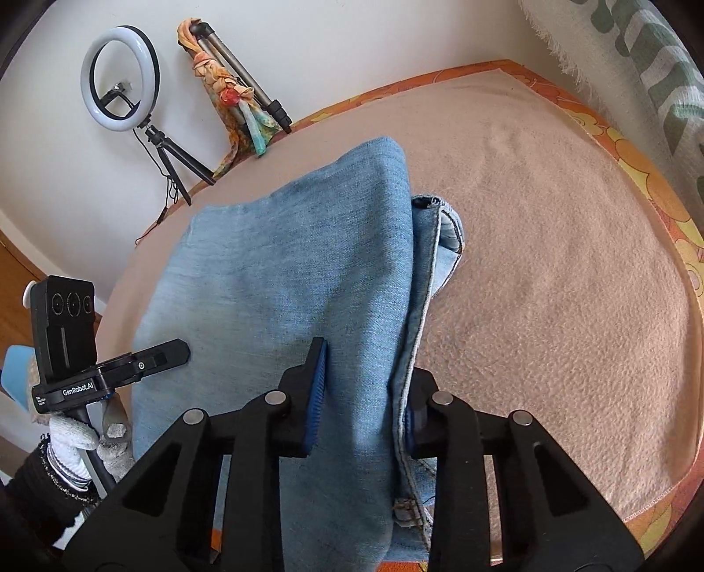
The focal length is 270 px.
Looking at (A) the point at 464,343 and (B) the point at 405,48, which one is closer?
(A) the point at 464,343

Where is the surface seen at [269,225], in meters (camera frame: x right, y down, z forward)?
(-0.057, -0.036, 0.176)

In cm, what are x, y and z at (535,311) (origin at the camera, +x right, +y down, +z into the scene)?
(9.8, 1.8, 12.1)

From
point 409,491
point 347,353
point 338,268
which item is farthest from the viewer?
point 338,268

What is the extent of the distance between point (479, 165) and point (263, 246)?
18.4 cm

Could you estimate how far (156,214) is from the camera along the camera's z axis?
0.69m

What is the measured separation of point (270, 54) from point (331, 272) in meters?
0.49

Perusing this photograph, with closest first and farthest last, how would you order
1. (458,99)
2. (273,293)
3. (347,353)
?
(347,353) < (273,293) < (458,99)

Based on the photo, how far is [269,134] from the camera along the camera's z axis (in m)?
0.43

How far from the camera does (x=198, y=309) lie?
6.94 inches

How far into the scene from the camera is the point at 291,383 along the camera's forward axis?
0.274 ft

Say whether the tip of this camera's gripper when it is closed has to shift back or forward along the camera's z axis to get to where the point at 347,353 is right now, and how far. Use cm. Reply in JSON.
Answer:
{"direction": "back", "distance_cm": 3.0}

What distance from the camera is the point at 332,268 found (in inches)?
5.04

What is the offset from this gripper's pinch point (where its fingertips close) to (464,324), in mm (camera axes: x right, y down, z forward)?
(60, -11, 9)

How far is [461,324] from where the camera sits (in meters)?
0.14

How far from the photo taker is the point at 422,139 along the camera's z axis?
251mm

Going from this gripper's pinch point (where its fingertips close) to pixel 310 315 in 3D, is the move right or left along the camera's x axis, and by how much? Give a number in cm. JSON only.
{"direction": "left", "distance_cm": 2.2}

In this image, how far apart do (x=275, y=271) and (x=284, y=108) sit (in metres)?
0.46

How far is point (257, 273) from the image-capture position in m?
0.16

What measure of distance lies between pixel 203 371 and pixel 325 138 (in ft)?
1.10

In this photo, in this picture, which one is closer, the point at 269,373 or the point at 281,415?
the point at 281,415

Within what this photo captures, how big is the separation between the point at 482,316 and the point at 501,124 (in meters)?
0.21

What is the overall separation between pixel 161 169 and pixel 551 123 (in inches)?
32.49

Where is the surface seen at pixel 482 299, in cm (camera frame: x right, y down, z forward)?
(7.3, 1.2, 14.0)

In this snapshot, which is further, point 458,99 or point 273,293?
point 458,99

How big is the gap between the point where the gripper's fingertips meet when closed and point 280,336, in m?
0.04

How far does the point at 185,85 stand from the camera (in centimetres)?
37.9
